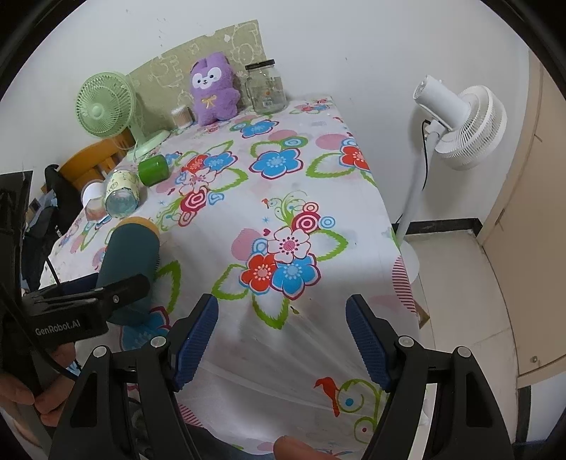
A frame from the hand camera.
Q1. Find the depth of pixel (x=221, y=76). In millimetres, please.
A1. 449 millimetres

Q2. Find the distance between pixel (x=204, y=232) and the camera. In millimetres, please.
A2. 240 millimetres

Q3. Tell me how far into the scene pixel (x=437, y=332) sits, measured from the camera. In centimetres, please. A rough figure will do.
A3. 70 centimetres

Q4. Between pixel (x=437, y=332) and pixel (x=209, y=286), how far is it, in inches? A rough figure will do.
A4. 38 inches

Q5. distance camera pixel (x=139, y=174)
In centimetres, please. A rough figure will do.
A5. 33 centimetres

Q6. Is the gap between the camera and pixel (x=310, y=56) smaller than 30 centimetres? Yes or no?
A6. No

